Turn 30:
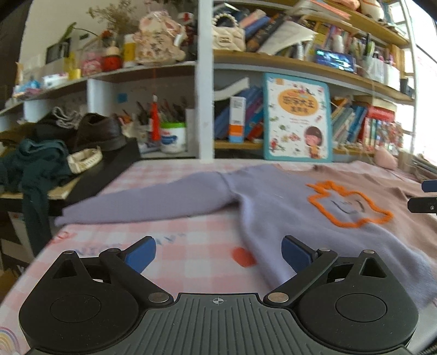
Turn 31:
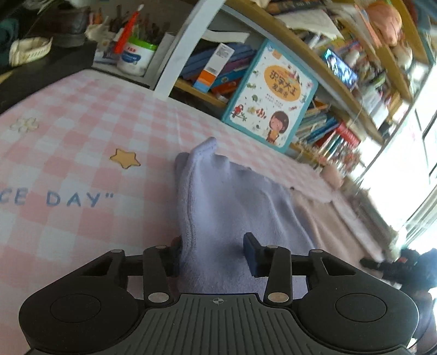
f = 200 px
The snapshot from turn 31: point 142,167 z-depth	21 centimeters
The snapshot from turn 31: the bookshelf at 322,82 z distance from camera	62 centimeters
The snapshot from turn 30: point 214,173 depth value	41 centimeters
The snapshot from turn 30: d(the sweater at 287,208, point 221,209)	10 centimeters
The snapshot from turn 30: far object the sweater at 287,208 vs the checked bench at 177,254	the sweater
